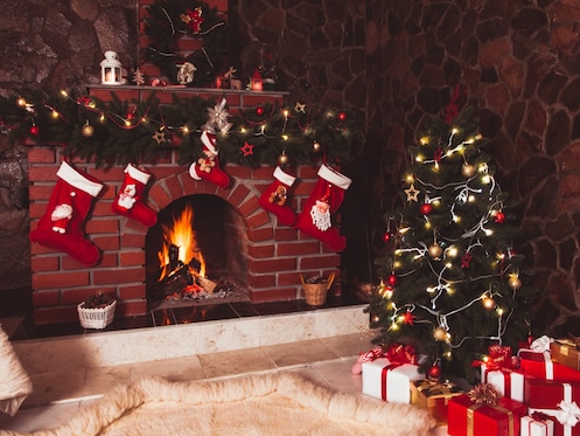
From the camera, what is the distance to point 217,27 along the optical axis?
11.7 feet

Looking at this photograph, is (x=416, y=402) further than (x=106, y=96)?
No

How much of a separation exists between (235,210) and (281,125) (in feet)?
2.50

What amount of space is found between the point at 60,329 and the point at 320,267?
1684 millimetres

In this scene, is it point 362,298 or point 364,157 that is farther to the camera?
point 364,157

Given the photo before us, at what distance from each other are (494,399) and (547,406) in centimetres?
24

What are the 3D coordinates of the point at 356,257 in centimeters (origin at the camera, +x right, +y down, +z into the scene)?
(59, 36, 447)

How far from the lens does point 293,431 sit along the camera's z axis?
2092mm

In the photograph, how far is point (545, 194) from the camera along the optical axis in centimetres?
271

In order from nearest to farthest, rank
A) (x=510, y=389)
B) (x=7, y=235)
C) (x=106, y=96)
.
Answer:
(x=510, y=389) < (x=106, y=96) < (x=7, y=235)

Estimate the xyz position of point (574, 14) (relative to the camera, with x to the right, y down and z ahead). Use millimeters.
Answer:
(1415, -1012, 2520)

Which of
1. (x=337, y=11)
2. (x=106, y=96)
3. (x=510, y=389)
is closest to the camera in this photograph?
(x=510, y=389)

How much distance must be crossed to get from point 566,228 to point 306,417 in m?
1.63

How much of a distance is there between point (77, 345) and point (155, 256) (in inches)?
42.7

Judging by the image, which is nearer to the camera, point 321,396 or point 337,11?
point 321,396

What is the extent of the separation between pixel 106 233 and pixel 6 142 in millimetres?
1327

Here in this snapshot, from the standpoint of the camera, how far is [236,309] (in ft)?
10.3

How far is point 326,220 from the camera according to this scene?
10.5 ft

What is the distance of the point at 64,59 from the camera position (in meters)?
3.60

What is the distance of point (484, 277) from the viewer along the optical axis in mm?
2451

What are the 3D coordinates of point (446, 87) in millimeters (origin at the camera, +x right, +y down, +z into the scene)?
(1083, -908, 3472)

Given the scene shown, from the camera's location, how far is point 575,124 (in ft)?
8.32

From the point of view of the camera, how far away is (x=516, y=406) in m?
2.11
